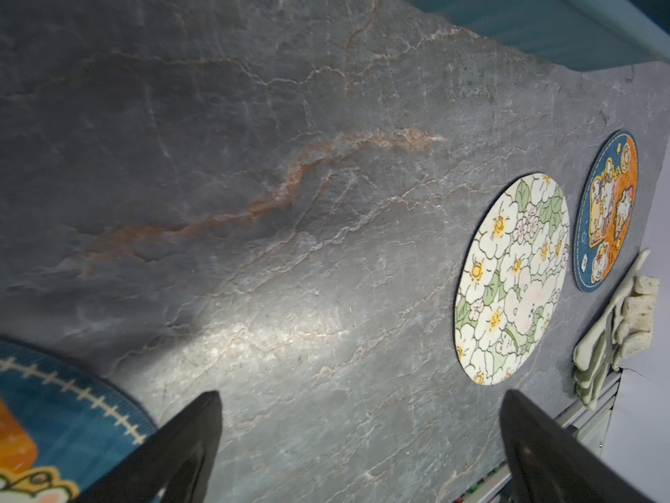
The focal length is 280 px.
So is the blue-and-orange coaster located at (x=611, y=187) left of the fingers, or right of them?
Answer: right
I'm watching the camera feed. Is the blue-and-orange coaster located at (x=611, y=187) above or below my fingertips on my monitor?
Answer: above
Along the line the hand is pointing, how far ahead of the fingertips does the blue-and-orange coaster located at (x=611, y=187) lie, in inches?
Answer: 10.0
